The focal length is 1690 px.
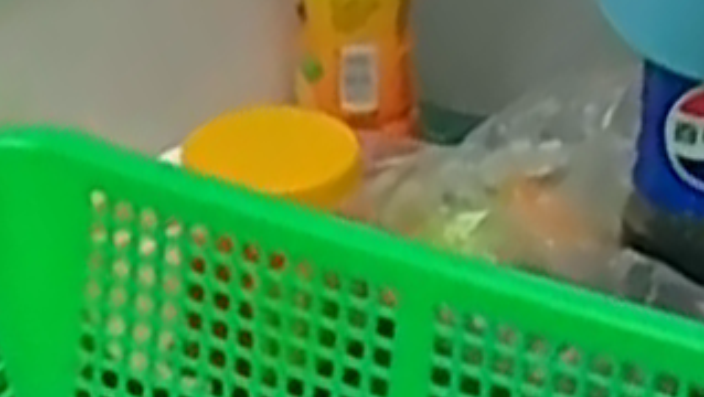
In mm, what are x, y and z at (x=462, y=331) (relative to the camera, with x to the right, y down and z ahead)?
(39, 47, 599)

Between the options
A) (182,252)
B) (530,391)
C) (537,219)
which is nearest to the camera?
(530,391)

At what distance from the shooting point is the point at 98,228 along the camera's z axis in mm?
675

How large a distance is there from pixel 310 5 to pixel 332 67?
0.032m

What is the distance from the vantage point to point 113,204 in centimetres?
67.0

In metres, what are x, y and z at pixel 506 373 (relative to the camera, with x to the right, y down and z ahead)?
(0.054, 0.062, 0.594)

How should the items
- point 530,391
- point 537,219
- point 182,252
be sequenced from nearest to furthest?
1. point 530,391
2. point 182,252
3. point 537,219

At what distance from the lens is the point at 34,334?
698mm

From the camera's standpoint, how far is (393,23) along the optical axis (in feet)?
2.689

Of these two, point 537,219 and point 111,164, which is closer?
point 111,164

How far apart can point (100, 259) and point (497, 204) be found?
17.5 centimetres

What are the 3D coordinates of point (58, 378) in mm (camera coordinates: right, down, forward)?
(-117, 72, 696)

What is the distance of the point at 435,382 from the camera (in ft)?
2.002

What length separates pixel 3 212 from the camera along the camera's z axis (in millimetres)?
690

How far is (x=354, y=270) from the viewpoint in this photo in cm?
61.6

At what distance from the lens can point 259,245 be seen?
0.638 meters

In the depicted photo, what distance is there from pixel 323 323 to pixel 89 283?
0.355 feet

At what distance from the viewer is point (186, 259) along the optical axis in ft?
2.156

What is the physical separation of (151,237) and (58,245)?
0.045 meters

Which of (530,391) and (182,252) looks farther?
(182,252)

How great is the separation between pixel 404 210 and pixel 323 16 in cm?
11.4

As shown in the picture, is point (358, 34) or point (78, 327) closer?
point (78, 327)

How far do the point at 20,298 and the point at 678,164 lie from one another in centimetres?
27.7
